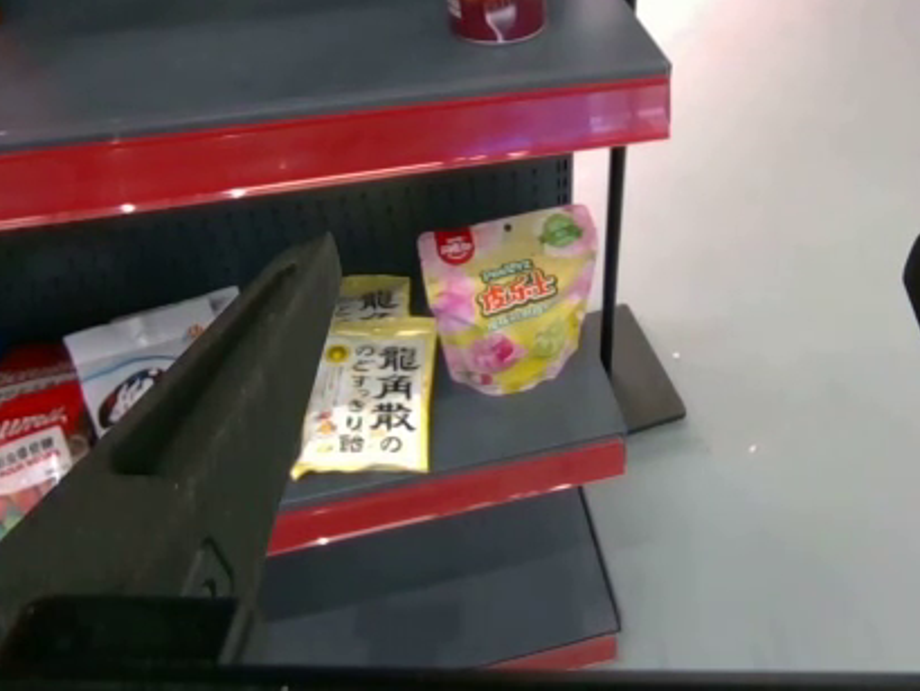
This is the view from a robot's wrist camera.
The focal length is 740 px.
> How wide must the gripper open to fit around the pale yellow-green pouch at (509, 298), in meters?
Approx. 0.166 meters.
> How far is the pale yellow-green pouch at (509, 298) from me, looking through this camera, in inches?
Approx. 29.7 inches.
